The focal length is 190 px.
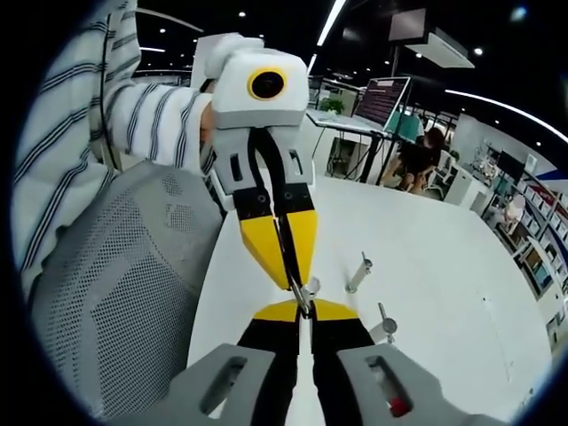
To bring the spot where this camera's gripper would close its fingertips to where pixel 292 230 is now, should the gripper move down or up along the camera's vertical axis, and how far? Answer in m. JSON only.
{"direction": "up", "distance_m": 0.054}

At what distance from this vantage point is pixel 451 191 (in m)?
2.507

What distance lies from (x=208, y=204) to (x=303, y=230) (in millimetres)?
256

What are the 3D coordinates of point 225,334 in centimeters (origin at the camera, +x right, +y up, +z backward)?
(-8.2, -13.7, -17.9)

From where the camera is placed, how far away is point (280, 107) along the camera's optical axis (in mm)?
127

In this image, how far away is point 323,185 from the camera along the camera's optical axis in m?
0.522

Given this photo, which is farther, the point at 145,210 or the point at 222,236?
the point at 222,236

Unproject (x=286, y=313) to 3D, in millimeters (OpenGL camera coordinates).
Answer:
(-5, -52, -92)

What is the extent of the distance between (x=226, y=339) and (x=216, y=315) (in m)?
0.034

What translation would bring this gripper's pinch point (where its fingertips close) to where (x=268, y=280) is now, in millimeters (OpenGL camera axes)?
(-43, -27, -130)

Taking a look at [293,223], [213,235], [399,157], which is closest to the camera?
[293,223]

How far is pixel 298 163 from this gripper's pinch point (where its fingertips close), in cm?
10.4

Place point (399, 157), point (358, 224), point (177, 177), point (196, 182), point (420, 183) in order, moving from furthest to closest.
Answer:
1. point (399, 157)
2. point (420, 183)
3. point (358, 224)
4. point (196, 182)
5. point (177, 177)

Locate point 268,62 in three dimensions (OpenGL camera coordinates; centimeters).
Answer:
(-1.8, 10.1, -9.1)

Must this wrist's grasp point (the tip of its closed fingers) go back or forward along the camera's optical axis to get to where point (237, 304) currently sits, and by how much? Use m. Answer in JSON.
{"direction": "forward", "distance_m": 0.089}

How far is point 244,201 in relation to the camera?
117mm

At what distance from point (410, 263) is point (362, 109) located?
2.301ft

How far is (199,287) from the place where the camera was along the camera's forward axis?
255mm

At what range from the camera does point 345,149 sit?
88.90 inches

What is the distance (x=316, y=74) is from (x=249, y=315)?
17.699 feet

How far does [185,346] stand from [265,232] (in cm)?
23.0

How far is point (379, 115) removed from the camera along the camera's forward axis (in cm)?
57.4

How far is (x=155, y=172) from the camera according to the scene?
0.679 feet

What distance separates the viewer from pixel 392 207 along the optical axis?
1.656 ft

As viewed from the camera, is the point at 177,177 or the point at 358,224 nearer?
the point at 177,177

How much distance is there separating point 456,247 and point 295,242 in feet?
1.831

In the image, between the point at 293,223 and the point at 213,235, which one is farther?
the point at 213,235
